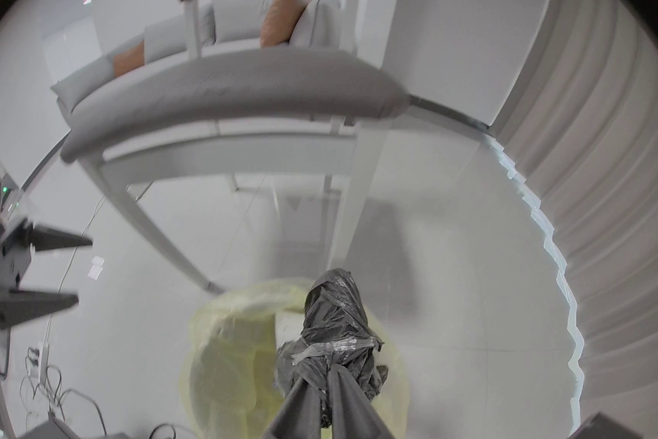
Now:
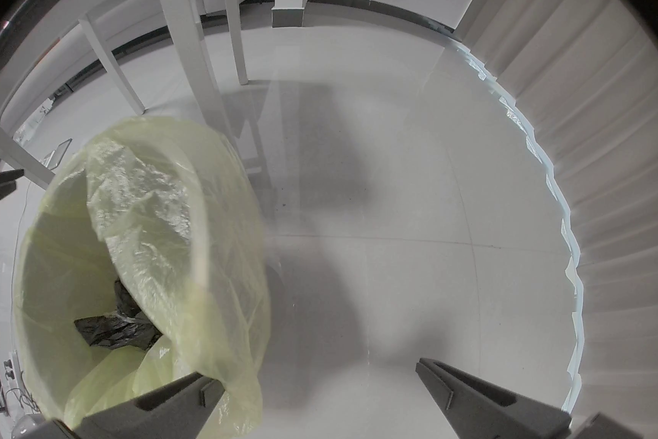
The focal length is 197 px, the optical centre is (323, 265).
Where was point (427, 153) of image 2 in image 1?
[462, 273]
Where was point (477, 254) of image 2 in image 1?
[489, 357]
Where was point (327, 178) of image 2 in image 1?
[389, 295]
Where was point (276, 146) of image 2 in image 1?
[354, 261]
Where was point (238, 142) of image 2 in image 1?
[325, 252]
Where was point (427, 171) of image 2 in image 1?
[460, 290]
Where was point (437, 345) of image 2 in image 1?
[451, 425]
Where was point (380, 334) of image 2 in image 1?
[413, 414]
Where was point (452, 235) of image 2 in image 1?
[472, 343]
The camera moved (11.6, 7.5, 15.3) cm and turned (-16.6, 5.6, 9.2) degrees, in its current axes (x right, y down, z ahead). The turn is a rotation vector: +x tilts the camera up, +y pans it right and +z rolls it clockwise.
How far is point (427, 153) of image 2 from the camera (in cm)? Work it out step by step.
Match in image 1: (462, 273)
Lens distortion: too large to triangulate
Depth by eye ≈ 41.7 cm
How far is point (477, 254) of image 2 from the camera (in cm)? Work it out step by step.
Match in image 1: (489, 357)
Lens distortion: too large to triangulate
Depth by eye ≈ 37.5 cm
